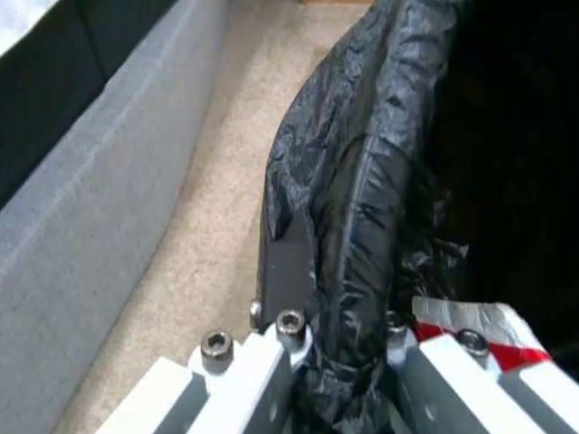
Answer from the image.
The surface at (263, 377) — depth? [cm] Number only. 7.9
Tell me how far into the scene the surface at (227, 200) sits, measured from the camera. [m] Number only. 0.604
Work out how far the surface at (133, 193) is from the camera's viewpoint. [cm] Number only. 48.4
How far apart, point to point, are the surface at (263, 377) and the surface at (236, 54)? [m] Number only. 0.878
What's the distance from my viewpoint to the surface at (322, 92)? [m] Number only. 0.128
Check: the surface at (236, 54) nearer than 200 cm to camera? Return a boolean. True
